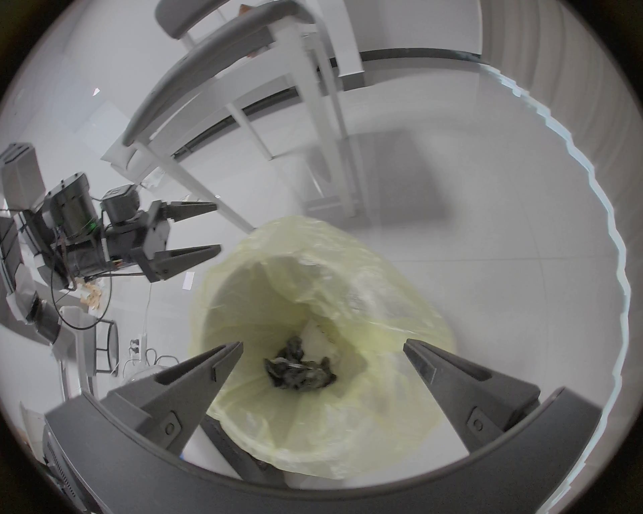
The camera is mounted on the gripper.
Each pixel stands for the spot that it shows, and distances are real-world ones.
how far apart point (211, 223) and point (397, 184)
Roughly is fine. Just about 725 mm.
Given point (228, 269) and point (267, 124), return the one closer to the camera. Closer: point (228, 269)
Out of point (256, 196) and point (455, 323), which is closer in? Point (455, 323) is closer.
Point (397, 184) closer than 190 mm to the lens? No.
